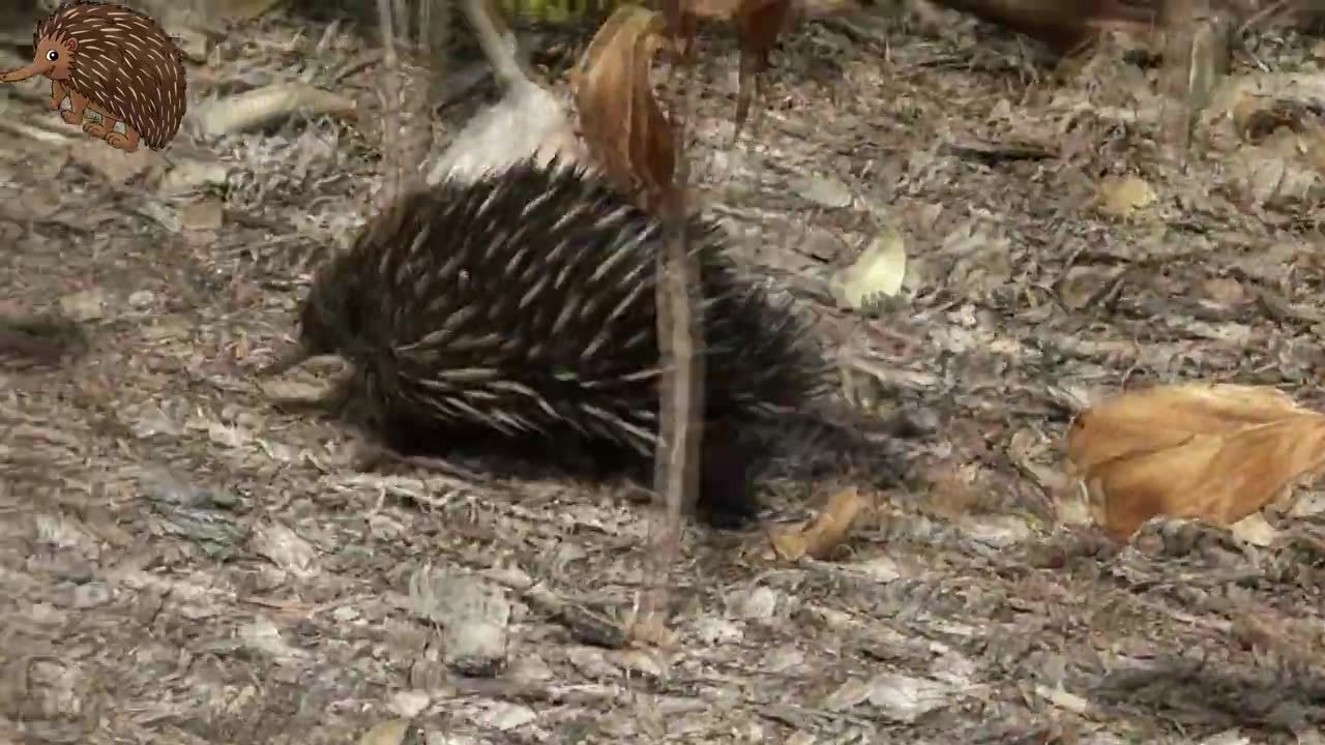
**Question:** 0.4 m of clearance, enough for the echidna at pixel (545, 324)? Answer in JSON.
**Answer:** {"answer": true}

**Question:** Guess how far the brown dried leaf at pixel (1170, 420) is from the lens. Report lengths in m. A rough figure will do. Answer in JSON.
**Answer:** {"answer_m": 1.4}

